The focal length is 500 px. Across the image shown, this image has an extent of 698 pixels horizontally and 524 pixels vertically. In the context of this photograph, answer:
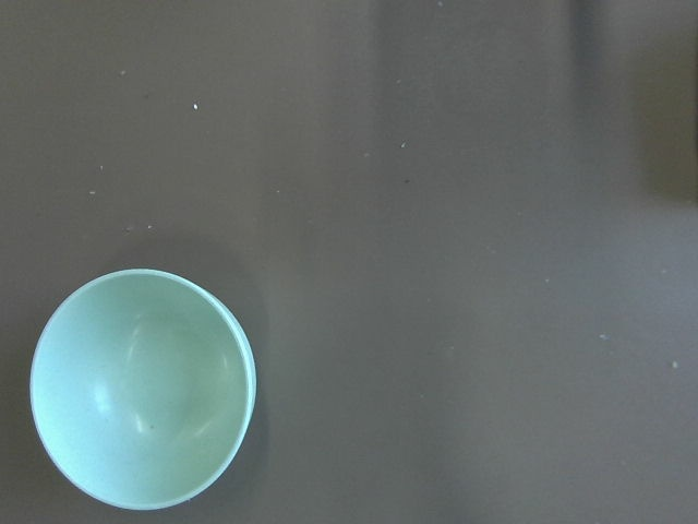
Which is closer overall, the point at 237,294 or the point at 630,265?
the point at 630,265

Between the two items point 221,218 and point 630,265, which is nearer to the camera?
point 630,265

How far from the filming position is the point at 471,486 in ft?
1.018

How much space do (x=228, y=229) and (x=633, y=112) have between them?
265mm

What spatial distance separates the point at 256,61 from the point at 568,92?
0.202 meters

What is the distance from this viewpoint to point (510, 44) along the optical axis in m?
0.317

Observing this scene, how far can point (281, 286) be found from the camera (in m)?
0.334

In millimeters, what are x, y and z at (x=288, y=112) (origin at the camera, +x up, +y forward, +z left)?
(98, 336, 41)

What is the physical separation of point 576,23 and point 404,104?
11.6 cm

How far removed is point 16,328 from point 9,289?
2.8 cm

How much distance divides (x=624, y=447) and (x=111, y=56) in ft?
1.387

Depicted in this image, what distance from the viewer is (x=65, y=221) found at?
1.177 ft

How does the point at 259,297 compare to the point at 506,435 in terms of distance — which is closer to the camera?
the point at 506,435

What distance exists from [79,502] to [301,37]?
14.04 inches

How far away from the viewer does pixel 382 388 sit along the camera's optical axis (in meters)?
0.321

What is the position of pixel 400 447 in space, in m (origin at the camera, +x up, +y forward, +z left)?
(-0.118, 0.318, -0.032)

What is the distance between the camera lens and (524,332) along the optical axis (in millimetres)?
309

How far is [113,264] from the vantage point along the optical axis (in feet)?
1.160

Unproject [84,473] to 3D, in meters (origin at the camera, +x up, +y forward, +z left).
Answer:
(-0.128, 0.302, 0.160)

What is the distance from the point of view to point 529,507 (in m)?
0.305

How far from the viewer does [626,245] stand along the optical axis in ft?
0.992
